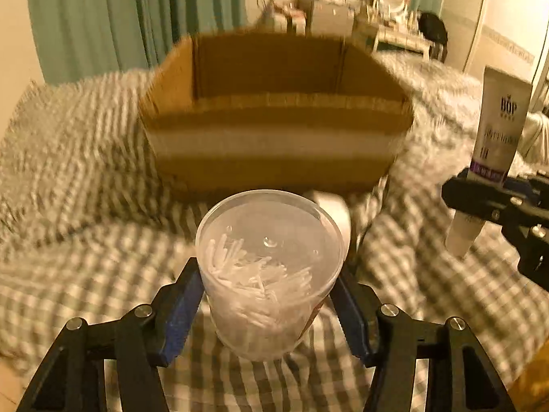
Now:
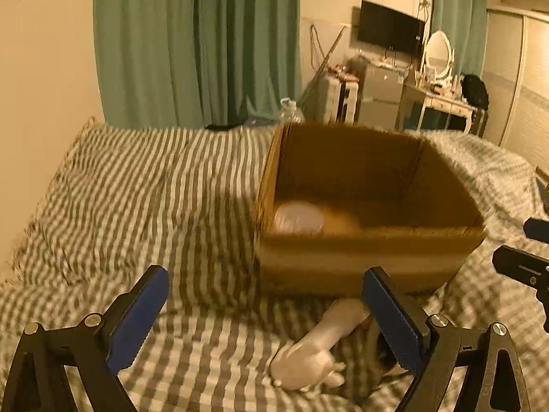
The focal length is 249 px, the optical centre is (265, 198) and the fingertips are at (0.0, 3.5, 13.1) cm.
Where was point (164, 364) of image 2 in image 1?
[62, 267]
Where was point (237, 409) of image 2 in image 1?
[123, 309]
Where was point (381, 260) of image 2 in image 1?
[292, 137]
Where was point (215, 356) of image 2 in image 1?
[113, 258]
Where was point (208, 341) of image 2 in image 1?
[110, 245]
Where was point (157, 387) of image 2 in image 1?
[51, 289]
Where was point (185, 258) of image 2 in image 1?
[103, 178]
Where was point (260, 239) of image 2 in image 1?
[149, 126]
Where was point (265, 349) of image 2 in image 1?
[168, 250]
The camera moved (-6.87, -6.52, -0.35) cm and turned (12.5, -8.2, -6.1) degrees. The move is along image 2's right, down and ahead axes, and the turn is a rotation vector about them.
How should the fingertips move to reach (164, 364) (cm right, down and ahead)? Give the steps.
Match in image 1: (62, 267)
Lens distortion: too large to triangulate
Depth ≈ 16.3 cm
Right of the camera ≈ -8.6 cm
Down from the camera ≈ 14.1 cm
Offset = (right, down, depth) - fingertips = (-8.6, 14.1, 16.3) - (0.0, 3.5, 13.1) = (-8.6, 10.6, 3.2) cm
Would the fingertips close on that exact spot? no
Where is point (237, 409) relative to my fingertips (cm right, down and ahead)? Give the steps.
Match in image 1: (123, 309)
Lens distortion: too large to triangulate
Depth ≈ 14.3 cm
Right of the camera ≈ -2.2 cm
Down from the camera ≈ 16.7 cm
Offset = (right, down, depth) - fingertips = (-2.2, 16.7, 14.3) - (0.0, 3.5, 13.1) = (-2.2, 13.2, 1.2) cm
Would the fingertips close on that exact spot? no
